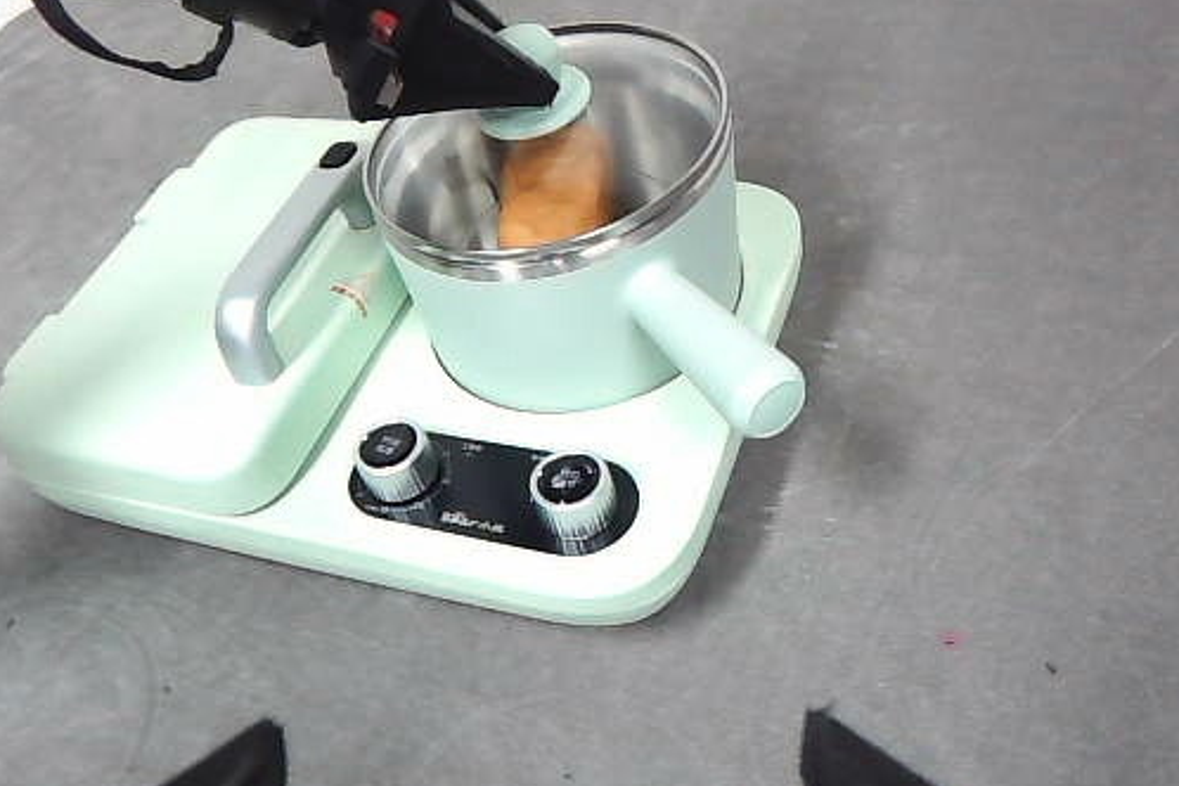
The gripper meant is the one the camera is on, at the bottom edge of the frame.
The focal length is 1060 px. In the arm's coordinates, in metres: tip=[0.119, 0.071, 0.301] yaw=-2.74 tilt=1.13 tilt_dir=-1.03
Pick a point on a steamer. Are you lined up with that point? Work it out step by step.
Steamer: pixel (555, 323)
Where the gripper would land, going straight down: below the image
Gap right in the image: about -0.040 m
Gap up in the image: about 0.283 m
Image right, in the arm's axes = (cos(yaw), sin(yaw)) = (cos(-2.74), sin(-2.74)) = (-0.920, -0.391)
Image up, in the arm's axes = (-sin(yaw), cos(yaw)) = (0.391, -0.920)
Move = gap right * image right + gap up * image up = -0.040 * (-0.920, -0.391) + 0.283 * (0.391, -0.920) = (0.147, -0.245) m
New position = tip + move = (0.119, 0.071) + (0.147, -0.245) = (0.266, -0.174) m
Length of the move = sqrt(0.147^2 + (-0.245)^2) = 0.286 m
Lined up (within 0.02 m)? 0.286 >= 0.02, so no
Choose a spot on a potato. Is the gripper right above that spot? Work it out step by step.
Potato: pixel (555, 181)
Where the gripper would land, going straight down: below the image
Gap right in the image: about -0.030 m
Gap up in the image: about 0.332 m
Image right, in the arm's axes = (cos(yaw), sin(yaw)) = (cos(-2.74), sin(-2.74)) = (-0.920, -0.391)
Image up, in the arm's axes = (-sin(yaw), cos(yaw)) = (0.391, -0.920)
Move = gap right * image right + gap up * image up = -0.030 * (-0.920, -0.391) + 0.332 * (0.391, -0.920) = (0.157, -0.294) m
New position = tip + move = (0.119, 0.071) + (0.157, -0.294) = (0.276, -0.223) m
Length of the move = sqrt(0.157^2 + (-0.294)^2) = 0.333 m
Lined up (within 0.02 m)? 0.333 >= 0.02, so no
